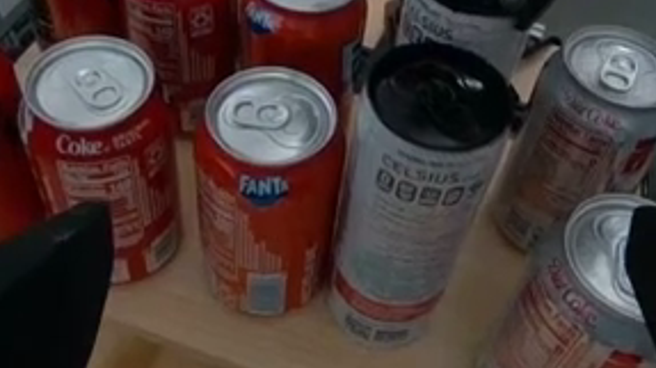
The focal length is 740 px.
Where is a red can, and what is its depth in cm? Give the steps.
Location: (101, 154)
Endpoints: (38, 179), (172, 140)
Span in pixels = √((172 - 38)² + (179 - 140)²) = 140 px
Actual span ≈ 5.9 cm
Depth = focal length · actual span / span in pixels = 740 · 5.9 / 140 = 31.2 cm
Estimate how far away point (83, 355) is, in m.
0.097
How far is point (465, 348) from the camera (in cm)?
37.3
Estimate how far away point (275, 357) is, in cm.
36.2
